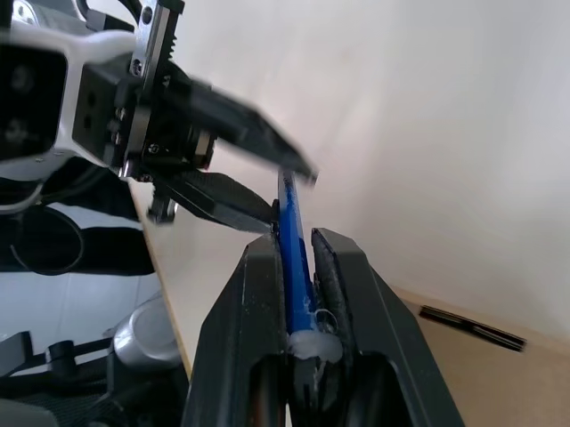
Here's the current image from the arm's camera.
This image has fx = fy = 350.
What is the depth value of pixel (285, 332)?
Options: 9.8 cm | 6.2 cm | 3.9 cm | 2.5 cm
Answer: 6.2 cm
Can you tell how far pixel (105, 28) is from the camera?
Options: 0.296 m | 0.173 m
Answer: 0.173 m
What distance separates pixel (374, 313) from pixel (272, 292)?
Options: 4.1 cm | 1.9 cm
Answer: 1.9 cm
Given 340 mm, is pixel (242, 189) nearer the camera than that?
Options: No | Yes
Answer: Yes
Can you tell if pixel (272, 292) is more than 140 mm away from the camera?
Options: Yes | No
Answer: No
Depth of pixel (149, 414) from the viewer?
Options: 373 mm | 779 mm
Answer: 373 mm
